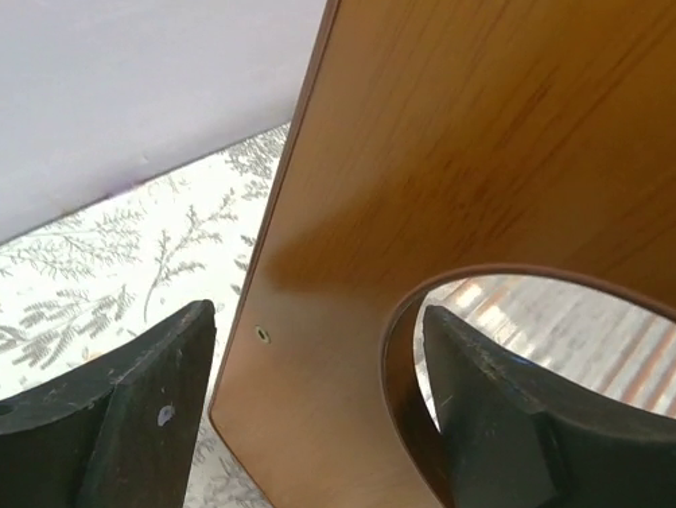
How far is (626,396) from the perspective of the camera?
0.369 meters

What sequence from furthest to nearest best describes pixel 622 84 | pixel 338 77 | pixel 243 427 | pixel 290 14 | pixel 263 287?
1. pixel 290 14
2. pixel 243 427
3. pixel 263 287
4. pixel 338 77
5. pixel 622 84

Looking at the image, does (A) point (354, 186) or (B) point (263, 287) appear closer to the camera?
(A) point (354, 186)

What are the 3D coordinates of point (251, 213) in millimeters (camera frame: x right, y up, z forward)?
(-59, 28, 359)

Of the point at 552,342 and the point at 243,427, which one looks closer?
the point at 243,427

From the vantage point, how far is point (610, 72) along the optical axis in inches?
2.49

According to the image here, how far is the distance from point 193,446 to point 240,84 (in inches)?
11.61

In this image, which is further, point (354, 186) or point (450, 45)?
point (354, 186)

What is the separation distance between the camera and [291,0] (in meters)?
0.346

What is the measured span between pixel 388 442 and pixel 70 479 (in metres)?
0.089

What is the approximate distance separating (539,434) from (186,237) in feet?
0.966

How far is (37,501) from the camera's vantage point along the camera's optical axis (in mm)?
59

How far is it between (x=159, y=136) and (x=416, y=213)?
292 mm

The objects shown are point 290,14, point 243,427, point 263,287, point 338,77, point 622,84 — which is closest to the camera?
point 622,84

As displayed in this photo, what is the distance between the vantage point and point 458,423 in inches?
4.52

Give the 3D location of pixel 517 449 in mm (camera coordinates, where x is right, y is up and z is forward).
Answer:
(27, -30, 81)

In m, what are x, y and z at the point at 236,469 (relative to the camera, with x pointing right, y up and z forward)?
(-0.054, -0.115, 0.279)

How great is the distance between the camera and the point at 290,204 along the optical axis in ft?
0.408

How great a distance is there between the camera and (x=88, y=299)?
0.983 ft

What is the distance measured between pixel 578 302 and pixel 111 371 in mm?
379

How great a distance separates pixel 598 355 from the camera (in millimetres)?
381

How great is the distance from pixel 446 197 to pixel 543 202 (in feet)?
0.056

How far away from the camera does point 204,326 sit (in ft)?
0.456
